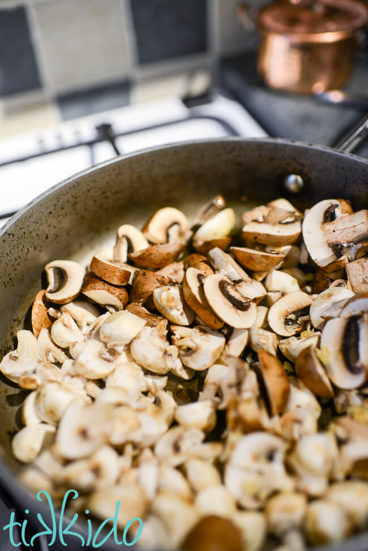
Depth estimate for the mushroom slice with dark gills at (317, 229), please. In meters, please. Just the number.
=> 0.380
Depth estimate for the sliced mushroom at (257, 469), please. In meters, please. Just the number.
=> 0.279
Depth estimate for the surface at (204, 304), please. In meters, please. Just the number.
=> 0.341
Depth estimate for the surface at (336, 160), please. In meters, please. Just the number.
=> 0.390
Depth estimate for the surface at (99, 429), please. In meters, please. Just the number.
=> 0.282
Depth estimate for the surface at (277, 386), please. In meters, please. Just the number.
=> 0.297
